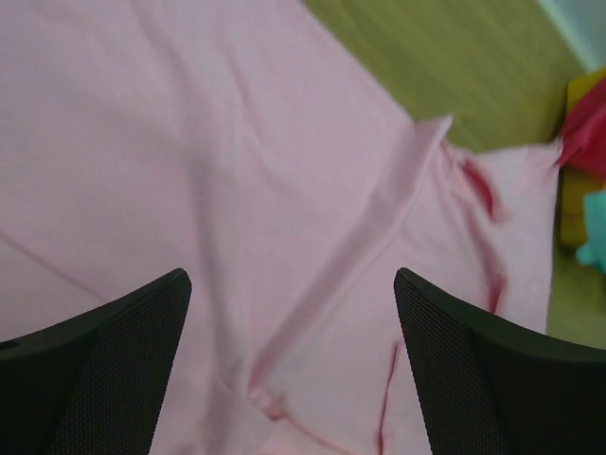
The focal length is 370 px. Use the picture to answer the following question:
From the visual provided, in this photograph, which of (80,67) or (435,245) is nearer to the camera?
(80,67)

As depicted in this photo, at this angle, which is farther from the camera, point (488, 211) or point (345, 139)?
point (488, 211)

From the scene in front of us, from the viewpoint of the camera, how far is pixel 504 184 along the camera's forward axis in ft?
1.263

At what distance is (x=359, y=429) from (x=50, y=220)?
247 mm

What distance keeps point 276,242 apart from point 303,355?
81mm

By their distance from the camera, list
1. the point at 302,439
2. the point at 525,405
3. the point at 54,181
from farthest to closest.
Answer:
the point at 302,439, the point at 54,181, the point at 525,405

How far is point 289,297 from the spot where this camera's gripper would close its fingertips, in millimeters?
110

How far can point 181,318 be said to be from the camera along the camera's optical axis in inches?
5.58

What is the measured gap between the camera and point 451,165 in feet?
1.154

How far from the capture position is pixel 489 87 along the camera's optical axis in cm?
39.7

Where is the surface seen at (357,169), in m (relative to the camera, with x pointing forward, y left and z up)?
(0.295, -0.041, 0.050)

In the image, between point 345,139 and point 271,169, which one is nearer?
point 271,169

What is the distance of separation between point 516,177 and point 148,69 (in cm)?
37.1

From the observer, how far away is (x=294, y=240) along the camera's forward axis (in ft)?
0.859

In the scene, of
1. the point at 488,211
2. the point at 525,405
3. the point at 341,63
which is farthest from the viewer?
the point at 488,211

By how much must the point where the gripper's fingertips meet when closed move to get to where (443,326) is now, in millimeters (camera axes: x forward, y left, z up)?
(-50, -44, -7)

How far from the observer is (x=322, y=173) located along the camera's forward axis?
0.913 feet

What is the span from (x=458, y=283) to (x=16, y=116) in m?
0.347

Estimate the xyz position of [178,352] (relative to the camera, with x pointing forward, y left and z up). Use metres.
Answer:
(0.217, 0.075, -0.070)

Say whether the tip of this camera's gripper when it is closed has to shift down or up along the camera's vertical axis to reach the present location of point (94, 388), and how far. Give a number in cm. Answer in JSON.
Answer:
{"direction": "down", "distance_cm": 1.7}

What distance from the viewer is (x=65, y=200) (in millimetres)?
196

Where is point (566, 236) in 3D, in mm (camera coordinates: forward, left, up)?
(436, -311, -5)

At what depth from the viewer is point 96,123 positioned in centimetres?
20.6

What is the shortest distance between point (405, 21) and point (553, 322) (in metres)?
0.365

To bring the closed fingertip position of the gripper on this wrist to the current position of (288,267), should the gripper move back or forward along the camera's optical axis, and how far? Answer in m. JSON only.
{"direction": "forward", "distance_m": 0.108}

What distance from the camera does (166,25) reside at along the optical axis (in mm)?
230
